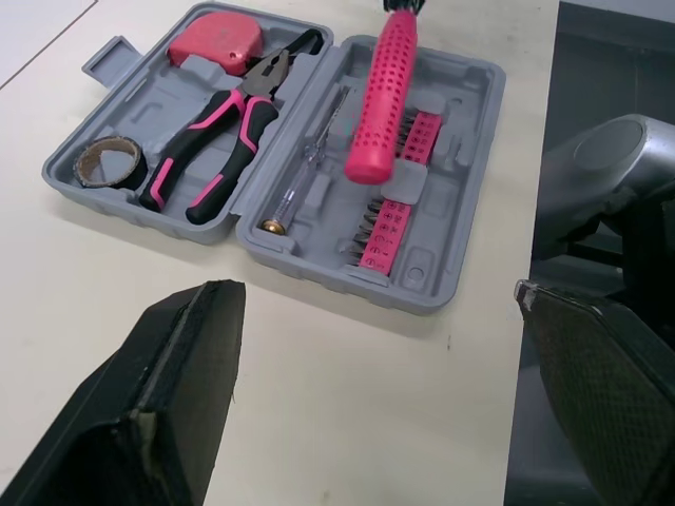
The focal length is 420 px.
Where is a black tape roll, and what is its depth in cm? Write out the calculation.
Pixel: (88, 162)
Opposite edges: (76, 160), (146, 163)
Span in the image = √((146 − 76)² + (163 − 160)²) = 70 px
Actual span ≈ 4.1 cm
Depth = focal length × actual span / span in the image = 420 × 4.1 / 70 = 24.6 cm
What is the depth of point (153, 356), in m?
0.061
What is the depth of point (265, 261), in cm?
22.0
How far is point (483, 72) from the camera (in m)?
0.287
